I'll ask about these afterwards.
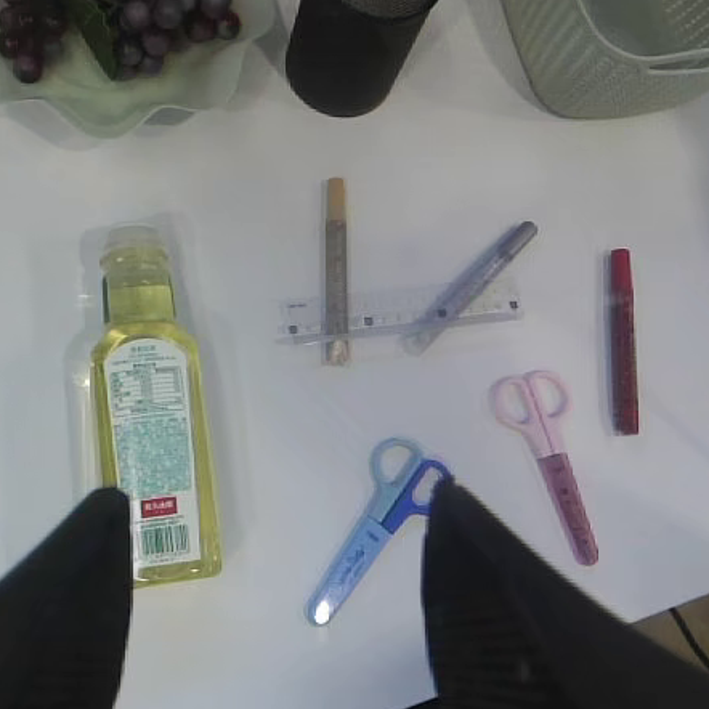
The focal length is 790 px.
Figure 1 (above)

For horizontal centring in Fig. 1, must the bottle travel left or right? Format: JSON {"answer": "right"}
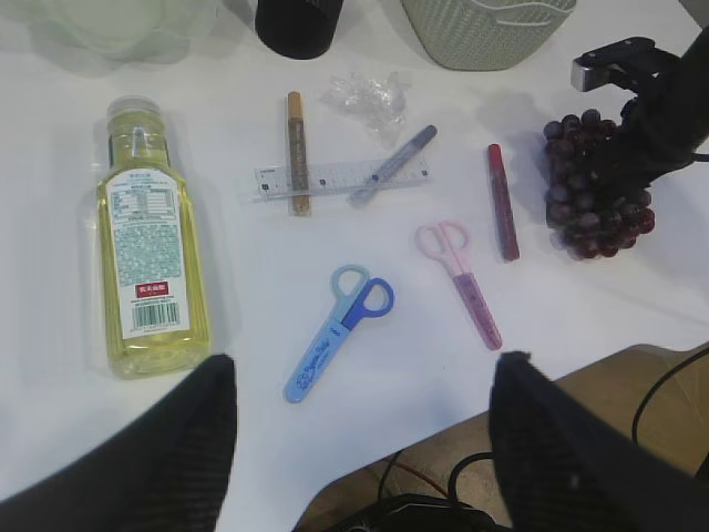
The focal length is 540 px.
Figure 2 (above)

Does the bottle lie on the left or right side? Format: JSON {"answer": "left"}
